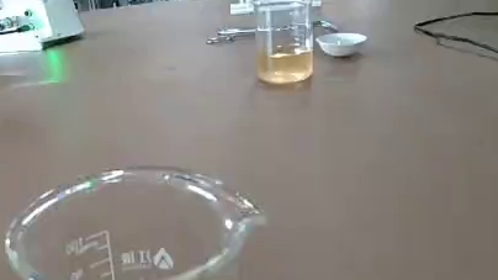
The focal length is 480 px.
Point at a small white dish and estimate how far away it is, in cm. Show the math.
Position in the image: (337, 45)
Edge pixels: (319, 45), (361, 45)
Apparent size = 361 - 319 = 42 px
True size ~ 5.6 cm
Distance = focal length * true size / apparent size = 480 * 5.6 / 42 = 64.0 cm
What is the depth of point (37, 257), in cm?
13.7
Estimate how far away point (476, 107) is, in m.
0.451
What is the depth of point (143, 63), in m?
0.797
